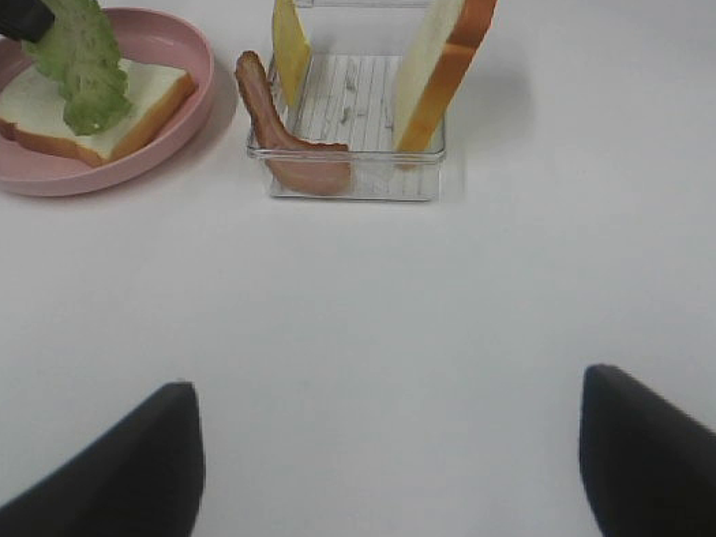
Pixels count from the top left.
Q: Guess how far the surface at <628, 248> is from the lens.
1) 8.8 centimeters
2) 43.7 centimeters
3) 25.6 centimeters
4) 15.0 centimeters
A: 2
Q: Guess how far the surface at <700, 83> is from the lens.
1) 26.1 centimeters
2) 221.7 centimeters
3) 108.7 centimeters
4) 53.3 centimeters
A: 4
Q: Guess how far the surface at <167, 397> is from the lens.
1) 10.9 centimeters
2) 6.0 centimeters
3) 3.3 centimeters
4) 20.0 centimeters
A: 1
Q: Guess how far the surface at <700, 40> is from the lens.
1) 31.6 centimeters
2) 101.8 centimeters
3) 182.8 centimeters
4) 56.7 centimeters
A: 4
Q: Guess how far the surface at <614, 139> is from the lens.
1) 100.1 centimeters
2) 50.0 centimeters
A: 2
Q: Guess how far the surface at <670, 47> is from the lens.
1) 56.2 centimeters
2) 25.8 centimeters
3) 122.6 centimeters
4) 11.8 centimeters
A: 1
